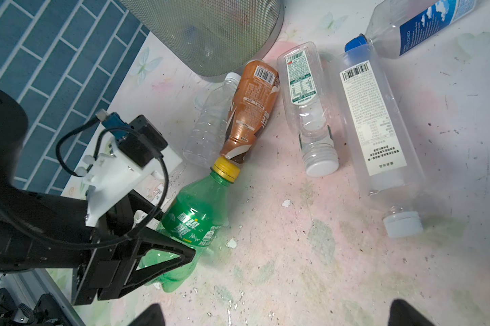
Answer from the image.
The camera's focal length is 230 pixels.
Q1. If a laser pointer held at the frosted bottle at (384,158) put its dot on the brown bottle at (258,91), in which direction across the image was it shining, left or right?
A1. Left

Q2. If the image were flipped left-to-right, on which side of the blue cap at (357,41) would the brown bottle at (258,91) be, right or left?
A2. Right

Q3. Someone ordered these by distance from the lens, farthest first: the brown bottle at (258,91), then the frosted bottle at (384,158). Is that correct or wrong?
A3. Correct

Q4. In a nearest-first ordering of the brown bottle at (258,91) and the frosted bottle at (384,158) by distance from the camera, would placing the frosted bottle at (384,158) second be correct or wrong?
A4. Wrong

